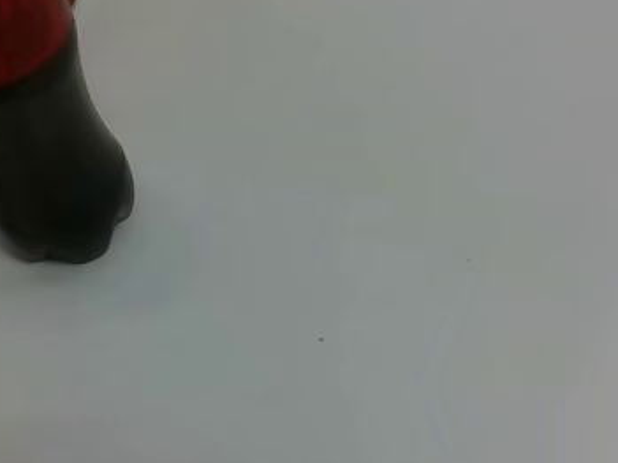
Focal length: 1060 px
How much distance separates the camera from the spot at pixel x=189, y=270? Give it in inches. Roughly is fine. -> ~17 inches
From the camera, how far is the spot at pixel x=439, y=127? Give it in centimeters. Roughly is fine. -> ~46 centimeters
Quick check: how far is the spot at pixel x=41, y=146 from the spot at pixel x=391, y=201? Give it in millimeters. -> ~144 millimeters
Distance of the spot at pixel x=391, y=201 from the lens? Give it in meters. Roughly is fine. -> ~0.43 meters
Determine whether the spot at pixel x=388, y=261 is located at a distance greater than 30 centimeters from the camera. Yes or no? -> yes
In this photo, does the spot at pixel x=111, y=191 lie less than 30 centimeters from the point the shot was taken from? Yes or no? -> no
